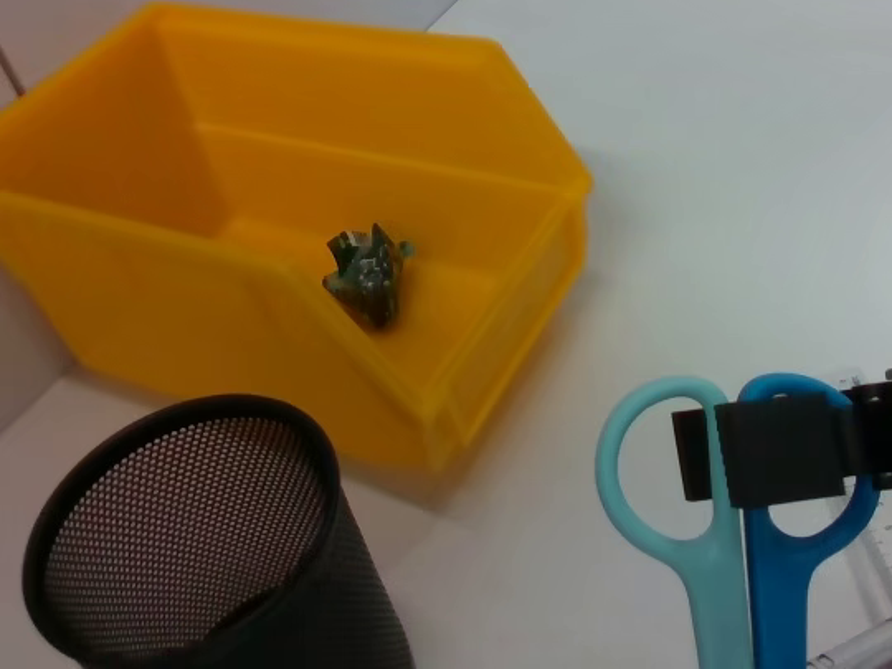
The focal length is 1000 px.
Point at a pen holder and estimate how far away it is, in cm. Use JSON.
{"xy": [200, 544], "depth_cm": 31.6}
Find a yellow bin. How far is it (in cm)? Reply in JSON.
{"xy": [185, 169], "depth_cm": 48.9}
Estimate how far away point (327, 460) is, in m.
0.270
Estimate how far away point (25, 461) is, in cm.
43.0
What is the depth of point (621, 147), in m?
0.534
